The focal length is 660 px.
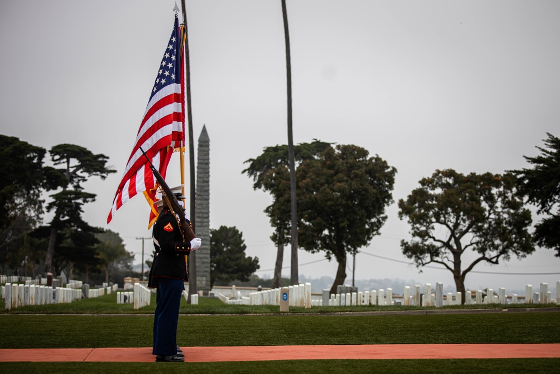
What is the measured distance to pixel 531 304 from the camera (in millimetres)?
17094

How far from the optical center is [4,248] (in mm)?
65250

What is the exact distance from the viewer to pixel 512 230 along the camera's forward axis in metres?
41.5

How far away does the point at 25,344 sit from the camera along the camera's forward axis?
9.01 metres

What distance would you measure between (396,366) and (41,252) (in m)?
62.9

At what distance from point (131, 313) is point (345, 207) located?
3201 centimetres

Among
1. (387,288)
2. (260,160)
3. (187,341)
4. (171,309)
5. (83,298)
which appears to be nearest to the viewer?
(171,309)

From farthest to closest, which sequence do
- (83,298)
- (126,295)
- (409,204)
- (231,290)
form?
(231,290) → (409,204) → (83,298) → (126,295)

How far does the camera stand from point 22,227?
65812 mm

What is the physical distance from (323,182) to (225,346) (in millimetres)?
38852

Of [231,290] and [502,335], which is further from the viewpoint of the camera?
[231,290]

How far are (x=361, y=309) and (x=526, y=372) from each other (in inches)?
438

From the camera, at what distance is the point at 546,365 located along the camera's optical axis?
270 inches

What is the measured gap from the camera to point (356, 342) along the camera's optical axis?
9.28m

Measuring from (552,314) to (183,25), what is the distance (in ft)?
29.3

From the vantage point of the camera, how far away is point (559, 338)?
9.50m

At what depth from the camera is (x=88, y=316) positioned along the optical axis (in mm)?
14797

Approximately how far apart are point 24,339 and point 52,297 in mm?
15288

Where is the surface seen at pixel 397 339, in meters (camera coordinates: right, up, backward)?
(1.71, -2.21, -9.57)

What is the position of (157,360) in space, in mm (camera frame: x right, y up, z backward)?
(-1375, -1942, -7395)

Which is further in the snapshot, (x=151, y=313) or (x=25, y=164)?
(x=25, y=164)

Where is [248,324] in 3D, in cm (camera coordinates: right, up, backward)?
(-56, -246, -1179)

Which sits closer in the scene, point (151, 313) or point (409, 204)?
point (151, 313)
